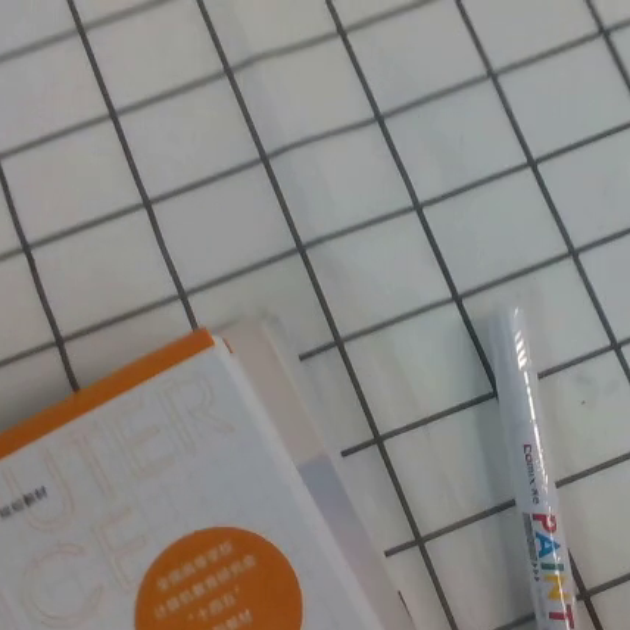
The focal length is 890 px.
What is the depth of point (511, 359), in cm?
31.6
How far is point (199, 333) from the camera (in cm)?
28.8
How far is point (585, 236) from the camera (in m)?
0.34
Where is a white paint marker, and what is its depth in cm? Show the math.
Location: (536, 518)
Edges: (519, 511), (558, 504)
Span in pixels = √((558 − 519)² + (511 − 504)²) = 40 px
Physical span ≈ 1.4 cm
Distance = focal length × physical span / span in pixels = 890 × 1.4 / 40 = 31.1 cm
